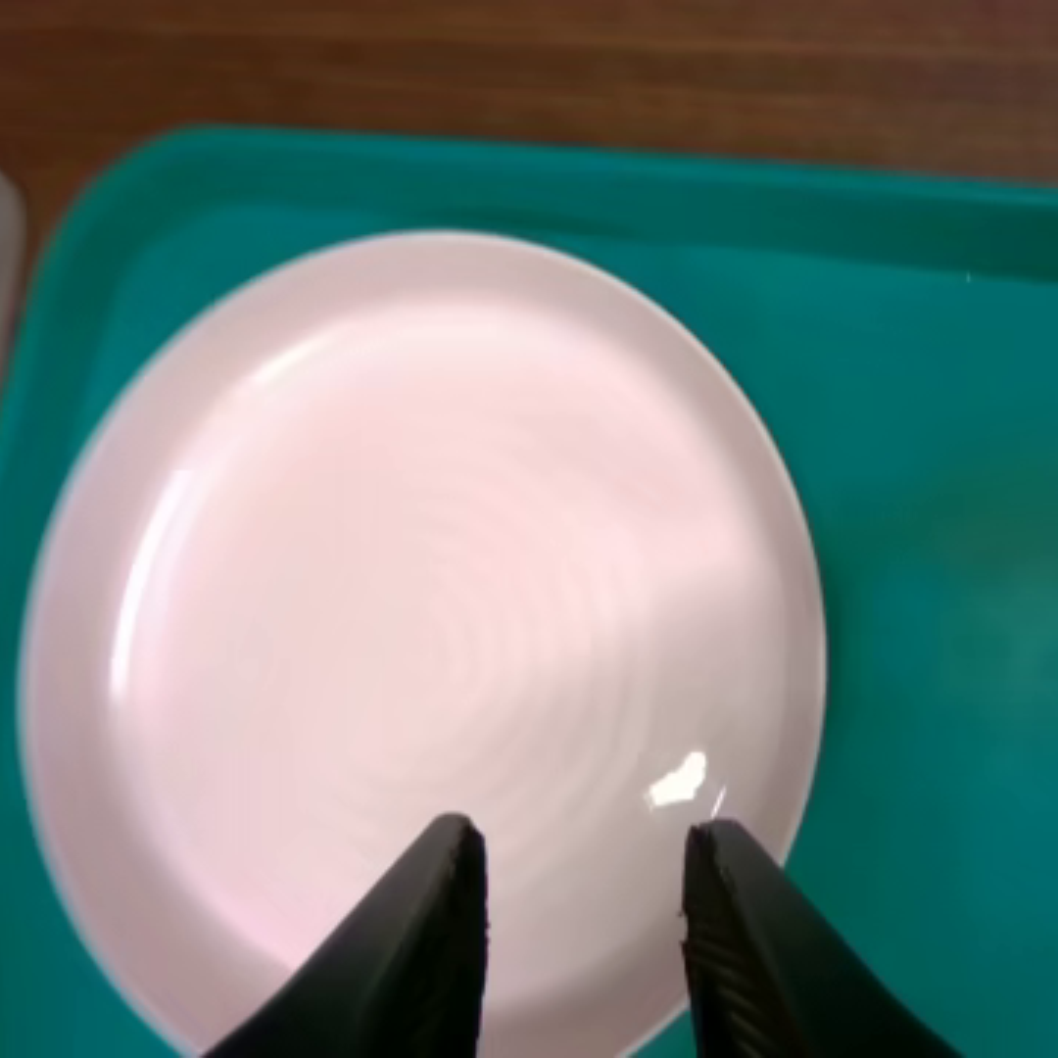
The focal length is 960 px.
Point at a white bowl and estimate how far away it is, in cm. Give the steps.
Pixel: (424, 592)
Opposite edges: (25, 637), (821, 650)
Apparent size = √((821 − 25)² + (650 − 637)²) = 796 px
Physical size ≈ 18.4 cm
Depth = focal length × physical size ÷ apparent size = 960 × 18.4 ÷ 796 = 22.2 cm
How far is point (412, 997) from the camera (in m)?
0.07
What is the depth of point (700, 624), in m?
0.20
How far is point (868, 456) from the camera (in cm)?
20.1
